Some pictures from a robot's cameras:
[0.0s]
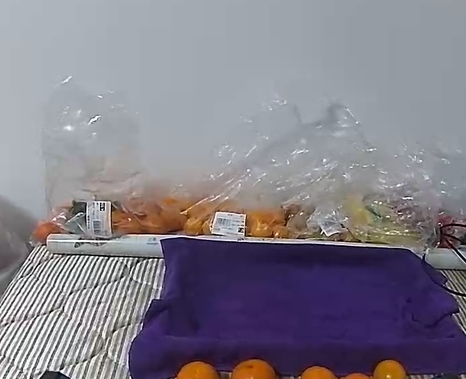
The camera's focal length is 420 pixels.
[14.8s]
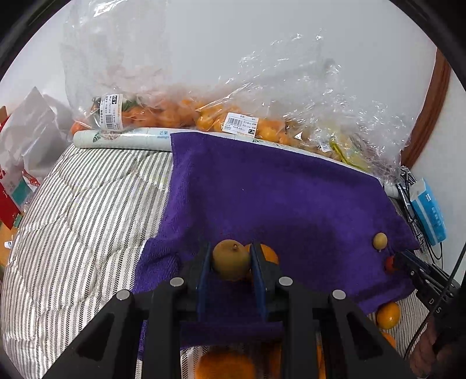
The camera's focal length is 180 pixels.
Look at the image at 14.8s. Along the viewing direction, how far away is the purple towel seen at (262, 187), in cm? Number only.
21.6
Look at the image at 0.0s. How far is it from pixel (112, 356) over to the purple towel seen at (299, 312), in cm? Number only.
22.8
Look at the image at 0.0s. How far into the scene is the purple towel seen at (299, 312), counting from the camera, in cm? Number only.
48.3
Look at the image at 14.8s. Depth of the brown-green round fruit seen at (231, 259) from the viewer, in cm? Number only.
10.2
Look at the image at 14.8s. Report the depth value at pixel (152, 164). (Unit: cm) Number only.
22.1
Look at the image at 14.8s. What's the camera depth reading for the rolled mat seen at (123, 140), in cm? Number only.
21.6
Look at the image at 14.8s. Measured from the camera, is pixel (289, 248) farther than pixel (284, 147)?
no
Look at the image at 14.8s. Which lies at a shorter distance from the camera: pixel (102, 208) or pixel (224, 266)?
pixel (224, 266)
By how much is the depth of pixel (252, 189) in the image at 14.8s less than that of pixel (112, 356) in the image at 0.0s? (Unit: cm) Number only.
20.0
